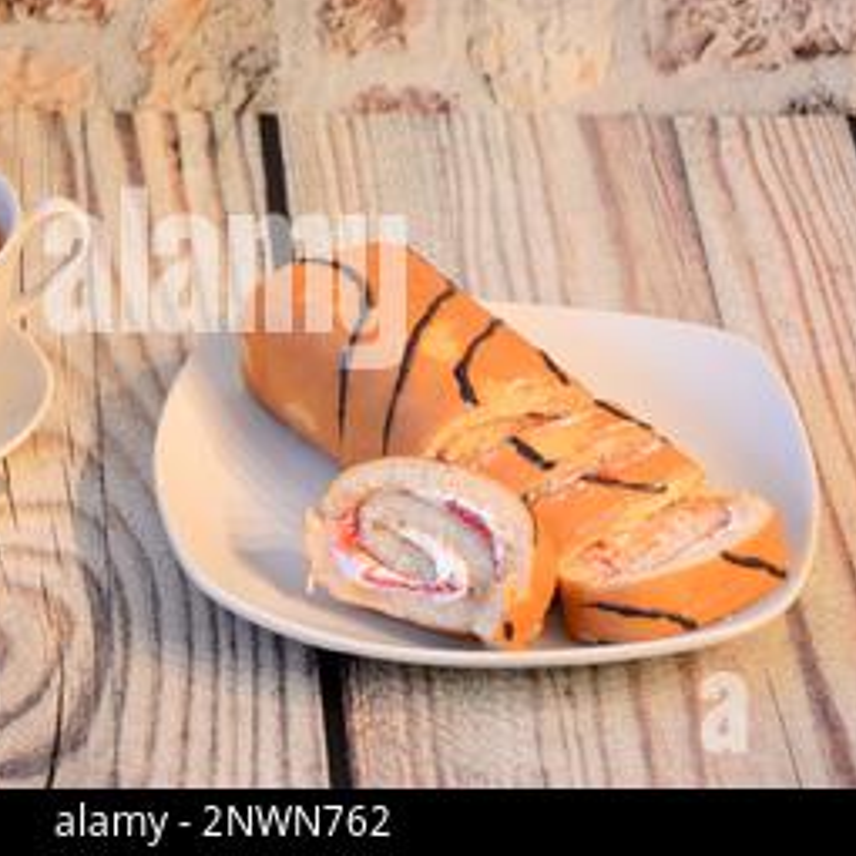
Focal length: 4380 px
Camera distance of the sliced cake roll at pixel (x=498, y=434) in m? Format: JSON
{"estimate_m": 1.30}
